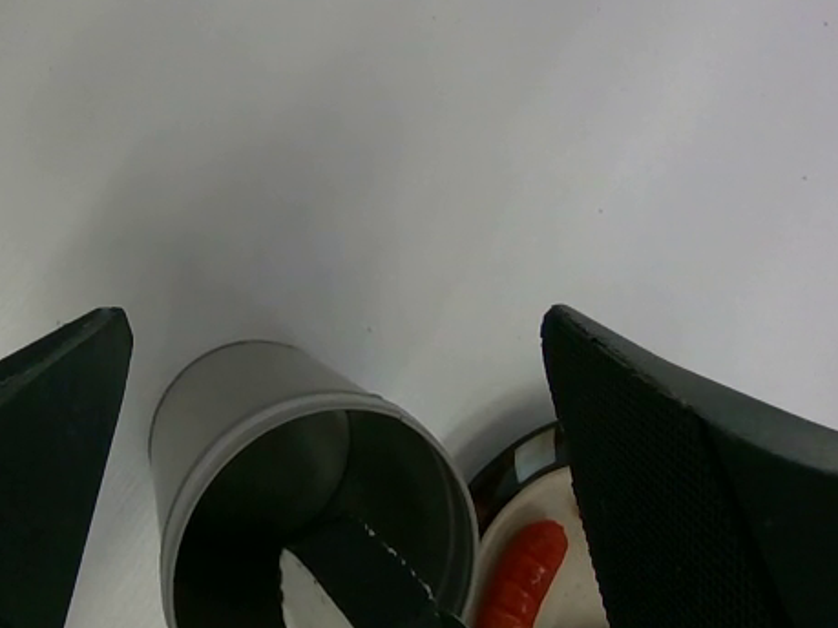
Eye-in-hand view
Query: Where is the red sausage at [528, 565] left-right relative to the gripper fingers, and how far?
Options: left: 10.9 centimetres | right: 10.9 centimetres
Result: right: 10.9 centimetres
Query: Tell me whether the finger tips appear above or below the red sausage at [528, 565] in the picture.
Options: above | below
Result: above
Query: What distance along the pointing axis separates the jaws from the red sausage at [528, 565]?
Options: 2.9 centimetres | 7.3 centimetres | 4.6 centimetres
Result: 2.9 centimetres
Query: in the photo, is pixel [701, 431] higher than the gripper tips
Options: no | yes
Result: no
